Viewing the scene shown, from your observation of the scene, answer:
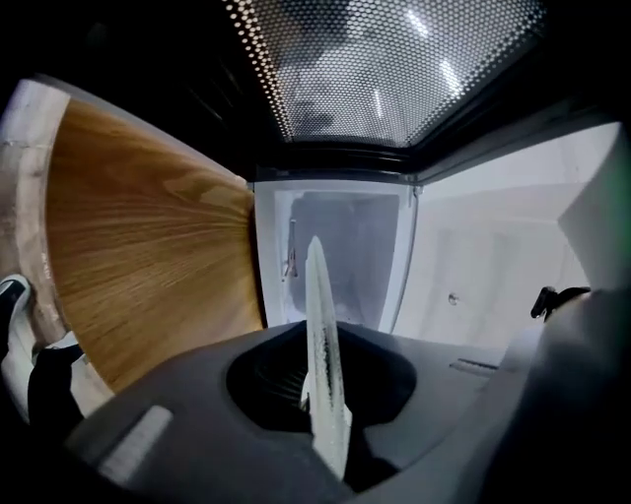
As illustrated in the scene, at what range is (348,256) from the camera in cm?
46.9

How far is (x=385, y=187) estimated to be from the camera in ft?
0.574

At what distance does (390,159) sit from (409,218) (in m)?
0.096

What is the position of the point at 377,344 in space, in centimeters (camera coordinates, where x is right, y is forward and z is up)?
(3.1, 6.6, -4.8)

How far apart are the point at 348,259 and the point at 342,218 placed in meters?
0.133

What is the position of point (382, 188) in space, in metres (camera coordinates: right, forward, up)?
(0.086, 0.176, 0.080)

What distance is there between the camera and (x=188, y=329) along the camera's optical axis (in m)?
0.098

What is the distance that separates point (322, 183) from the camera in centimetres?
17.5

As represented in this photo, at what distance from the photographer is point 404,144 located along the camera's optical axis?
104 mm

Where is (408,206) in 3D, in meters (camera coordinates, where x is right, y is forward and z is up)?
(0.129, 0.183, 0.061)

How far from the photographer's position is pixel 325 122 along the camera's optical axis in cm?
8.8

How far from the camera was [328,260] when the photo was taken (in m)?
0.479

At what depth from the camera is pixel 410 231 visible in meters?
0.193

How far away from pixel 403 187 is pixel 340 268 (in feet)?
1.121

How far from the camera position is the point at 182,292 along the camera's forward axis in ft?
0.322
